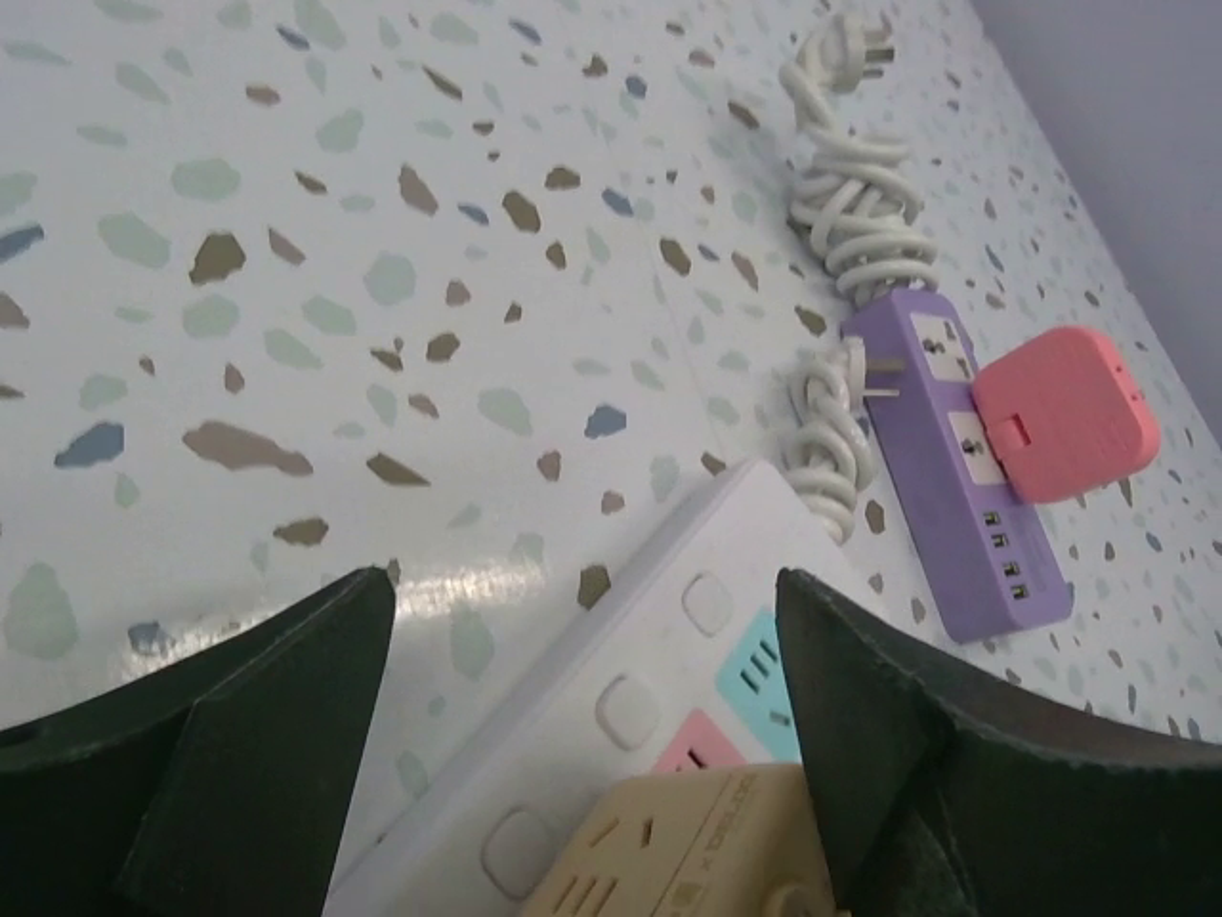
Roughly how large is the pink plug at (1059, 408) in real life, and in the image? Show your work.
Actual span ≈ 6.5 cm
Endpoints: (1023, 343), (1102, 485)
Span in pixels = √((1102 - 1023)² + (485 - 343)²) = 162 px
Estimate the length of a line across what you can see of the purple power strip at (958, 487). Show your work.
Actual span ≈ 15.3 cm
Endpoints: (880, 298), (1017, 629)
Span in pixels = √((1017 - 880)² + (629 - 298)²) = 358 px
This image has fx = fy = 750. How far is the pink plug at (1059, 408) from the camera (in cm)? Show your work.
Depth = focal length · actual span / span in pixels = 750 · 6.5 / 162 = 30.1 cm
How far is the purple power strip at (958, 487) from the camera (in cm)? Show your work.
Depth = focal length · actual span / span in pixels = 750 · 15.3 / 358 = 32.1 cm
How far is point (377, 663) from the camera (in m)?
0.141
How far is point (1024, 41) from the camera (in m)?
0.680
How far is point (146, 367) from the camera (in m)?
0.189
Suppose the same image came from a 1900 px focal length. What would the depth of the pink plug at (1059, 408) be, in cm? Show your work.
Depth = focal length · actual span / span in pixels = 1900 · 6.5 / 162 = 76.2 cm
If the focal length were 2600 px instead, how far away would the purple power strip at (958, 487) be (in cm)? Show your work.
Depth = focal length · actual span / span in pixels = 2600 · 15.3 / 358 = 111.1 cm
